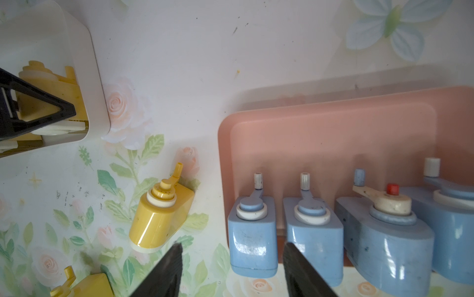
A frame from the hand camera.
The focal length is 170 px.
### Would a 28 centimeters advance of the TCP along its approach vector fall short of the pink tray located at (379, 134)? True or false?
False

### Would a 4 centimeters advance of the TCP along its approach vector fall short of the yellow sharpener located at (163, 207)? True or false?
True

### If I wanted my jaws lined up with the yellow sharpener located at (163, 207), how far would I slide sideways, in centimeters? Digits only. Count right as positive.
-8.5

### To center the gripper on the pink tray, go left or right?
right

### To have my jaws aim straight at the pink tray, which way in my camera view: up or down?
up

